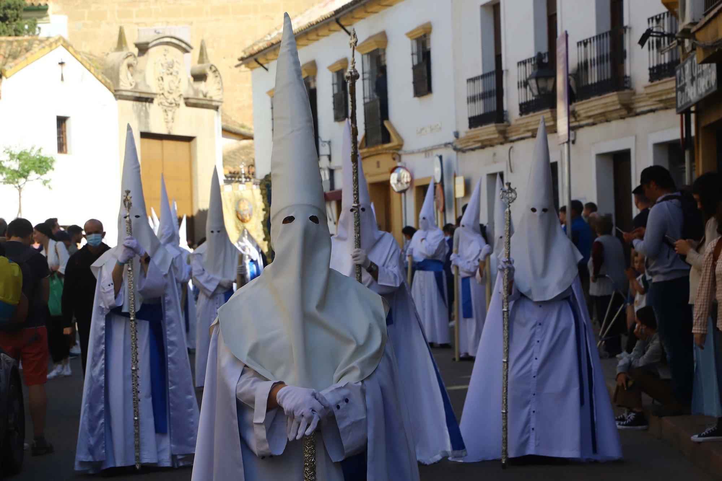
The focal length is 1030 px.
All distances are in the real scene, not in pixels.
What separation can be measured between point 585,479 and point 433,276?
32.5 feet

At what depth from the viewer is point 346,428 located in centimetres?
399

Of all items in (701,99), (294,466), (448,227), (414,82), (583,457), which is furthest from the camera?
(414,82)

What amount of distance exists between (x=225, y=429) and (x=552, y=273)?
173 inches

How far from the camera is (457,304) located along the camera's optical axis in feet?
49.1

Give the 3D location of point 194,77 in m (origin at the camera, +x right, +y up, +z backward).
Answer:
(-5.71, 5.61, -35.38)

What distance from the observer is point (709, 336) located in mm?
7562

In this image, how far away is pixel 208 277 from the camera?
13164 millimetres

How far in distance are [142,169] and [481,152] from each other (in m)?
13.3

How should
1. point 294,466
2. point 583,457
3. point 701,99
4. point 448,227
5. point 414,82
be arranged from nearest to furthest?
point 294,466 < point 583,457 < point 701,99 < point 448,227 < point 414,82

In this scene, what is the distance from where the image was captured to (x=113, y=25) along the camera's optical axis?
48750 mm

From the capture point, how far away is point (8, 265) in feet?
26.1

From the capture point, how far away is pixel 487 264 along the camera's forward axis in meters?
14.3

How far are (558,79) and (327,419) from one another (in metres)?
8.14

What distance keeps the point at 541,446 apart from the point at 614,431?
56cm

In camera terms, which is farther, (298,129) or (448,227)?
(448,227)

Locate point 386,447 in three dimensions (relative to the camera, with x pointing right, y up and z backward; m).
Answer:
(0.10, -0.84, -4.16)

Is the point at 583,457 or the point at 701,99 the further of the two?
the point at 701,99

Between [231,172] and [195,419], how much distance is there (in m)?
30.8

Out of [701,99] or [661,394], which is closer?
[661,394]

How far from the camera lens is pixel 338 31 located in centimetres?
2986

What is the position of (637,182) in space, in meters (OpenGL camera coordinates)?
(4.73, 0.98, -17.61)

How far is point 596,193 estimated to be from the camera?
1892 cm
